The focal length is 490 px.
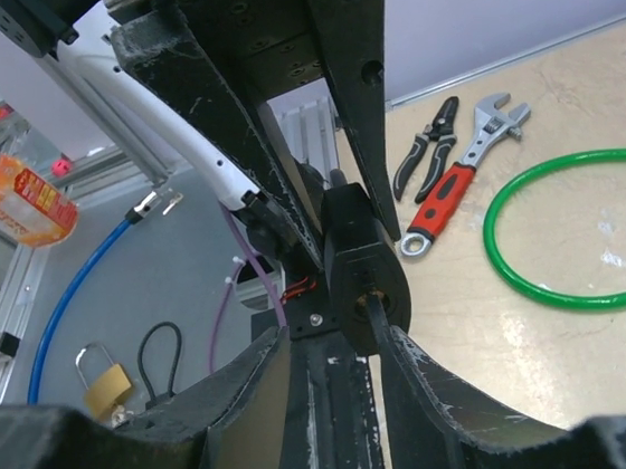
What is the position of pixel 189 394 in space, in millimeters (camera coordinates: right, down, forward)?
(-22, 29, 87)

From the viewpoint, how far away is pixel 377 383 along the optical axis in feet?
1.513

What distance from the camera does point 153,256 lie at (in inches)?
27.45

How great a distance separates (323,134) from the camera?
711 millimetres

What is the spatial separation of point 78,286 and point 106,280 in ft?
0.169

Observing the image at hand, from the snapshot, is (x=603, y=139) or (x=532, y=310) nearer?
(x=532, y=310)

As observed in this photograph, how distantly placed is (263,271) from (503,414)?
51.2cm

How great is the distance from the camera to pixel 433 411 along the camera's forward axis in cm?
7.8

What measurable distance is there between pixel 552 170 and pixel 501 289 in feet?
0.512

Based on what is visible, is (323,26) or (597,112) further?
(597,112)

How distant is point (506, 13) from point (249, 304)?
20.45 inches

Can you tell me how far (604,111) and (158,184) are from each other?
637 millimetres

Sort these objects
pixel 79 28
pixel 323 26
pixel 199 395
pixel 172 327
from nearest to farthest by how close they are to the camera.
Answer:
pixel 199 395
pixel 323 26
pixel 79 28
pixel 172 327

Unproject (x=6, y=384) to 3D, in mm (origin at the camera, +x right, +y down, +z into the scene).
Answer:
(-413, 203, 663)

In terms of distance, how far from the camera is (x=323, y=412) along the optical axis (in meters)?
0.460

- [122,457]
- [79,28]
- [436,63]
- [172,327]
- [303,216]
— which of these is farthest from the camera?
[436,63]

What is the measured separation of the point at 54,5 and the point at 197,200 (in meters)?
0.376

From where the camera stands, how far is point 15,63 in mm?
847

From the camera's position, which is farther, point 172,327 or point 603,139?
point 172,327

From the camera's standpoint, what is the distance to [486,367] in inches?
16.80

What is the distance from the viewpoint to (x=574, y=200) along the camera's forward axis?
0.488 m

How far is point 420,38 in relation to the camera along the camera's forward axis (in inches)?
26.81

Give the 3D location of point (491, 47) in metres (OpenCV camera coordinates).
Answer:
(0.257, -0.270, 0.695)
